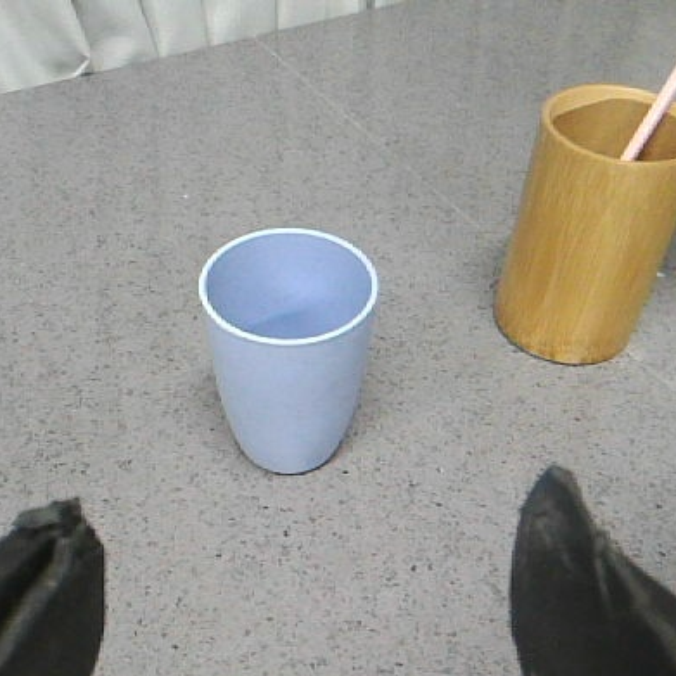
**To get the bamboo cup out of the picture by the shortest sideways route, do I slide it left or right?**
Right

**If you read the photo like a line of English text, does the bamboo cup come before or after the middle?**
After

